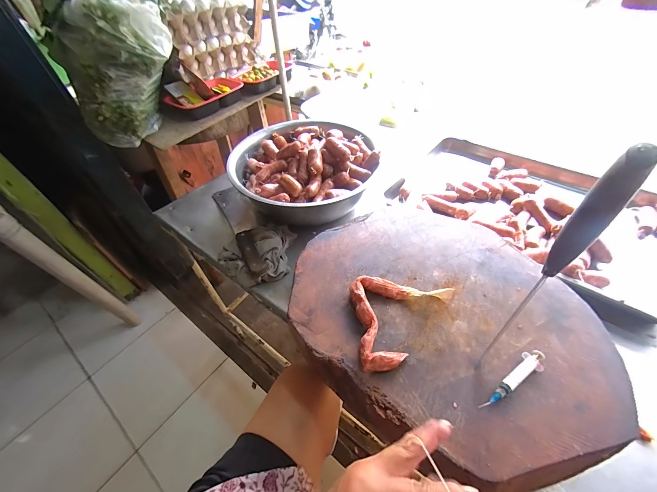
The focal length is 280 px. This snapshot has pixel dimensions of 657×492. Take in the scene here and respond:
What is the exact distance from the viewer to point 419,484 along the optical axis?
0.689ft

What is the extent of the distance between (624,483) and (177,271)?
158.2cm

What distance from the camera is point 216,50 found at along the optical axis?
2.901 feet

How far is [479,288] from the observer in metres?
0.445

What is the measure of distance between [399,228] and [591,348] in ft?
1.044

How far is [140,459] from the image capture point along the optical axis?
37.01 inches

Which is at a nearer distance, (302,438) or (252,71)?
(302,438)

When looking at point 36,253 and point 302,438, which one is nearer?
point 302,438

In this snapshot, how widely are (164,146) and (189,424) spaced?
0.951 metres

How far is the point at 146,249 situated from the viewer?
1.290 m

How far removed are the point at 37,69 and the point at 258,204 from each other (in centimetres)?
74.1

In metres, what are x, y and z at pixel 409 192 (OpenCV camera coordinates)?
(0.217, -0.144, 0.745)

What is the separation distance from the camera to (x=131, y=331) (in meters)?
1.222

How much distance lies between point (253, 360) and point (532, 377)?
1.038m

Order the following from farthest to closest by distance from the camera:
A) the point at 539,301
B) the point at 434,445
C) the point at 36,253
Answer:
1. the point at 36,253
2. the point at 539,301
3. the point at 434,445

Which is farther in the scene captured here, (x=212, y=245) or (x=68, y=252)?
(x=68, y=252)

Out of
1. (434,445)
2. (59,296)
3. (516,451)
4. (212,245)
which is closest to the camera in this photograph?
(434,445)

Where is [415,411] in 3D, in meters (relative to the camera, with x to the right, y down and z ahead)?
(0.103, 0.196, 0.332)

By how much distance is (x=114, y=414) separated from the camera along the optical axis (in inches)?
40.51

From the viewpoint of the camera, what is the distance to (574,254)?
24.3 cm

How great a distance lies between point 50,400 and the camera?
106.9 centimetres

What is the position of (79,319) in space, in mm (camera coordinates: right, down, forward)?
(-1093, 324, 1226)

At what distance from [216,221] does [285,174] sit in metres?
0.232
